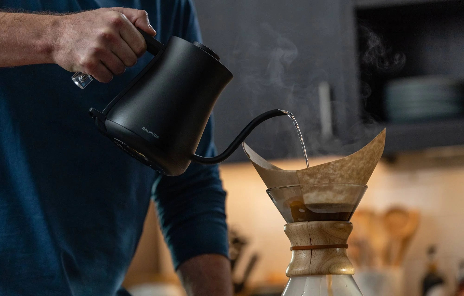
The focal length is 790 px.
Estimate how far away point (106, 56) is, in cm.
103.0
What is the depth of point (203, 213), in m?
1.419
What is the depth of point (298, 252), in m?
1.019
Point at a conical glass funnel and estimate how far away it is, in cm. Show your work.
Position in the image: (317, 201)
Endpoints: (273, 202), (360, 200)
Size in the image = √((360 - 273)² + (202 - 200)²) = 87 px
True size ≈ 11.2 cm
Distance from the camera = focal length · true size / size in the image = 790 · 11.2 / 87 = 101.7 cm
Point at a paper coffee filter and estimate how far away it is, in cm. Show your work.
Position in the image: (319, 175)
Endpoints: (269, 193), (373, 170)
Size in the image = √((373 - 269)² + (193 - 170)²) = 107 px
True size ≈ 13.9 cm
Distance from the camera = focal length · true size / size in the image = 790 · 13.9 / 107 = 102.6 cm
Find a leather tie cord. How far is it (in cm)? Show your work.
Position in the image: (318, 247)
Endpoints: (290, 248), (347, 245)
Size in the image = √((347 - 290)² + (248 - 245)²) = 57 px
True size ≈ 7.3 cm
Distance from the camera = focal length · true size / size in the image = 790 · 7.3 / 57 = 101.2 cm
